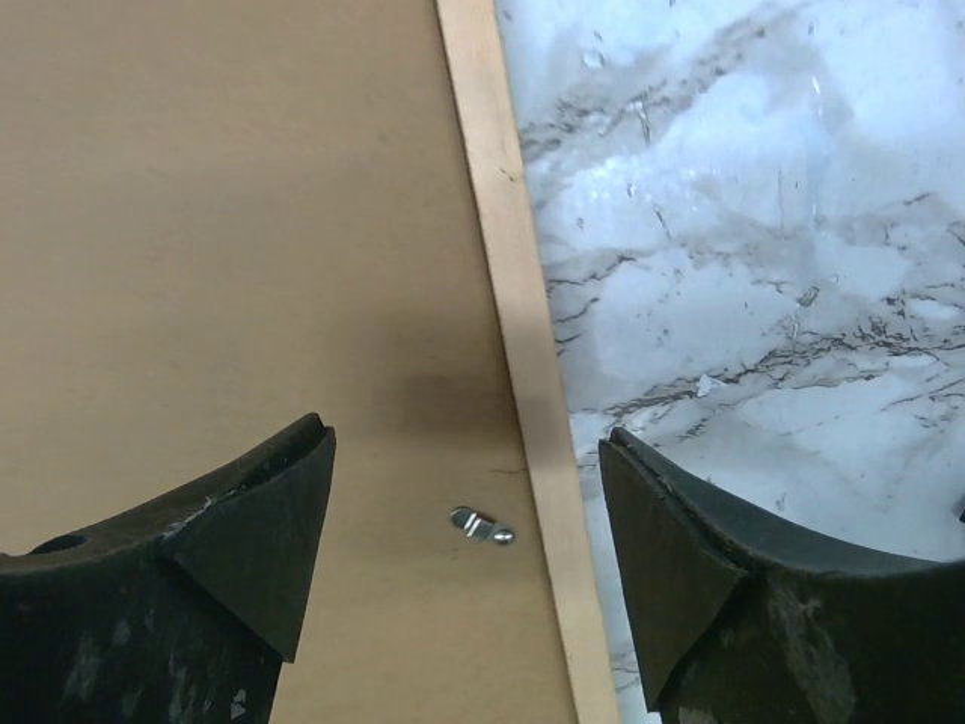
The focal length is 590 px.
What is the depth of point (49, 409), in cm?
19.1
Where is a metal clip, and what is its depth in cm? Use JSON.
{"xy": [483, 525], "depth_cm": 19.8}
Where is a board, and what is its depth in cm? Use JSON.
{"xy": [228, 227], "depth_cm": 18.0}
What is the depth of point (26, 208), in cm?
17.6
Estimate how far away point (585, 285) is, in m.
0.190
